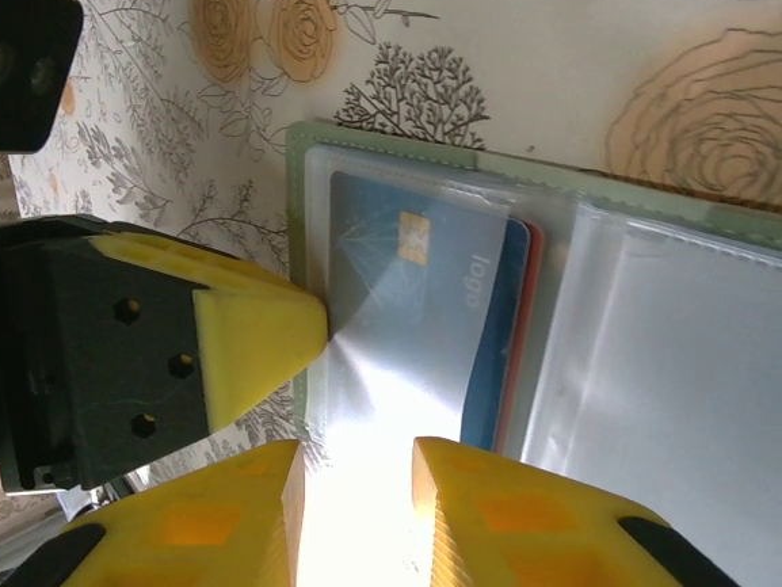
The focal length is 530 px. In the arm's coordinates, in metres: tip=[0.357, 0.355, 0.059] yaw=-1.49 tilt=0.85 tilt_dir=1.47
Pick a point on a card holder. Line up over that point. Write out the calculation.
Card holder: pixel (647, 343)
Spot straight below the gripper: (479, 388)
Offset right in the picture: about 0.032 m
Offset up in the picture: about 0.022 m
Picture right, in the arm's axes = (cos(yaw), sin(yaw)) = (cos(-1.49), sin(-1.49)) = (0.081, -0.997)
Picture up, in the arm's axes = (-sin(yaw), cos(yaw)) = (0.997, 0.081)
Move = offset right * picture right + offset up * picture up = 0.032 * (0.081, -0.997) + 0.022 * (0.997, 0.081) = (0.025, -0.030) m
Goal = tip + move = (0.357, 0.355) + (0.025, -0.030) = (0.382, 0.325) m
Length of the move = sqrt(0.025^2 + (-0.030)^2) = 0.039 m
Lined up to begin with (within 0.02 m)? 0.039 >= 0.02, so no
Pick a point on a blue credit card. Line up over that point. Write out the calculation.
Blue credit card: pixel (423, 296)
Spot straight below the gripper: (479, 388)
Offset right in the picture: about -0.016 m
Offset up in the picture: about 0.017 m
Picture right, in the arm's axes = (cos(yaw), sin(yaw)) = (cos(-1.49), sin(-1.49)) = (0.081, -0.997)
Picture up, in the arm's axes = (-sin(yaw), cos(yaw)) = (0.997, 0.081)
Move = offset right * picture right + offset up * picture up = -0.016 * (0.081, -0.997) + 0.017 * (0.997, 0.081) = (0.016, 0.017) m
Goal = tip + move = (0.357, 0.355) + (0.016, 0.017) = (0.373, 0.372) m
Length of the move = sqrt(0.016^2 + 0.017^2) = 0.023 m
Lined up to begin with (within 0.02 m)? 0.023 >= 0.02, so no
